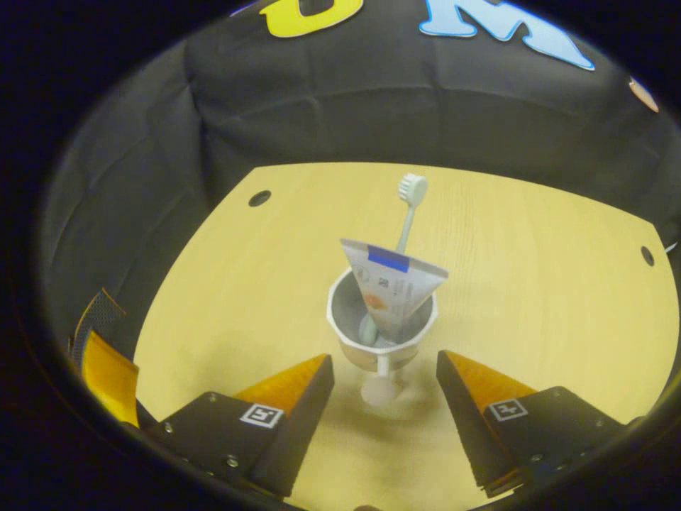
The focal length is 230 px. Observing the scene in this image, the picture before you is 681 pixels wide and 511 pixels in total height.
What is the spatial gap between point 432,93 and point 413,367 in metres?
0.536

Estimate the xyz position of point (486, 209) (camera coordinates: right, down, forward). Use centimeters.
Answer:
(23.2, -8.9, 30.6)

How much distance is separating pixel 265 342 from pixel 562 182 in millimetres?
673

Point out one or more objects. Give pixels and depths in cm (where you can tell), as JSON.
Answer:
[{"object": "table", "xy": [529, 284], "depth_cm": 21.3}, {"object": "toothpaste tube", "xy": [391, 287], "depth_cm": 10.7}, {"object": "toothbrush", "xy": [408, 213]}, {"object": "white cup", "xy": [380, 333]}]

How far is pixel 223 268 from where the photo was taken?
0.354 metres

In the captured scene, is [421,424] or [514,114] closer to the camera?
[421,424]

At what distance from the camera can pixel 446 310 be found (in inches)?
8.87

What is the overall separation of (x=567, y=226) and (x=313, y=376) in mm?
443

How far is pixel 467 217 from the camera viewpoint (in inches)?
11.92

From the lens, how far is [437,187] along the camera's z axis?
361 millimetres

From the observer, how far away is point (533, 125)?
25.7 cm

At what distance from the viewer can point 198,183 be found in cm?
62.3

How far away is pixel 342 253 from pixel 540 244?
29.7cm

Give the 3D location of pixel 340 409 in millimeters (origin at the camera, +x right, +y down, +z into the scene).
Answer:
(-9, 180, 187)

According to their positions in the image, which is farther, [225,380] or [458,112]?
[458,112]

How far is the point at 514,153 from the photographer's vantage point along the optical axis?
13.23 inches

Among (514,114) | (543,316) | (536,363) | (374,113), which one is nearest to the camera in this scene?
(536,363)

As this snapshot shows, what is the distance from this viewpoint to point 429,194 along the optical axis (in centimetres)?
35.0
